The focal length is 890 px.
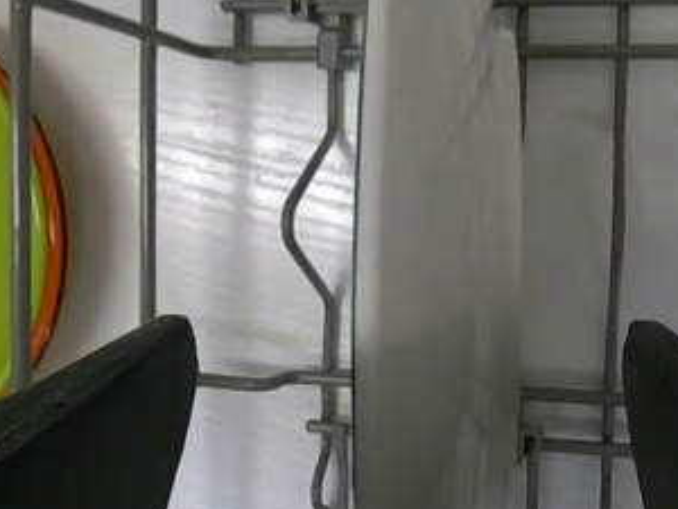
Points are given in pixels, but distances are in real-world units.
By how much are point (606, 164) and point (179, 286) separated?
14.1cm

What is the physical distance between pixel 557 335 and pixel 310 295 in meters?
0.078

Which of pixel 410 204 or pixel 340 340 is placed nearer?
pixel 410 204

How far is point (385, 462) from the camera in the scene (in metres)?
0.105

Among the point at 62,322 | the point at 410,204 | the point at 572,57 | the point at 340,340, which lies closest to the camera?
the point at 410,204

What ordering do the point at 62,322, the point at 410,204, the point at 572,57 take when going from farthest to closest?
the point at 62,322, the point at 572,57, the point at 410,204

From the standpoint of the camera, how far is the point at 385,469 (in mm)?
105

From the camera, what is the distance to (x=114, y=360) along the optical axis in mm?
125

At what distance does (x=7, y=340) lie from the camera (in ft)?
0.968

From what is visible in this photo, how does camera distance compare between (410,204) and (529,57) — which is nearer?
(410,204)

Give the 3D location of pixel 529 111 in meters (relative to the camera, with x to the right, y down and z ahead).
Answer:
(0.057, -0.042, 0.258)

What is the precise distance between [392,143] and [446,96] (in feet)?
0.065

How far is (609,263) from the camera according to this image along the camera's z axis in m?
0.255

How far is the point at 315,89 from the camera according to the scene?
0.278 meters

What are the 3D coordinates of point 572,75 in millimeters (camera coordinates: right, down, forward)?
(69, -53, 254)

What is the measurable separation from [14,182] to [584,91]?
0.507 feet

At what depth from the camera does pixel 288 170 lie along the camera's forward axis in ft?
0.925

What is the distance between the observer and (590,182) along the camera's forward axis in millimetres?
255

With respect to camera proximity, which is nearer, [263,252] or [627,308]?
[627,308]

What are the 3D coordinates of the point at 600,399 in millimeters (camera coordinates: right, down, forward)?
(77, 43, 255)

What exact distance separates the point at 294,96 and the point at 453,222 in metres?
0.169

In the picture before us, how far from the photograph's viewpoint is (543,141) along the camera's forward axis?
0.258 metres

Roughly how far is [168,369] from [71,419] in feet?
0.113
